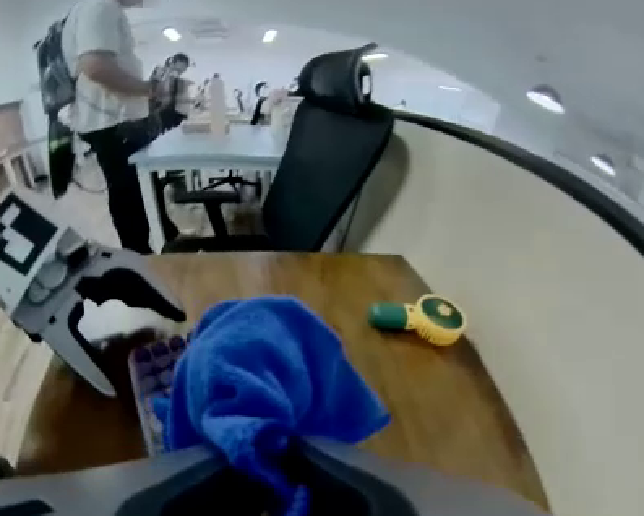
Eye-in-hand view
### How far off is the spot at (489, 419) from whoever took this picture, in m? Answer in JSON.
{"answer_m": 0.256}

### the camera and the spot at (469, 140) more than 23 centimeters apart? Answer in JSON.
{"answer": true}

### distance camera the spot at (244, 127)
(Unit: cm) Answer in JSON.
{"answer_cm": 175.6}

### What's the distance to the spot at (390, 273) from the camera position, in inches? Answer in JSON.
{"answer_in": 19.0}

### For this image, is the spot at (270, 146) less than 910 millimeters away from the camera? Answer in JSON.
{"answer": false}

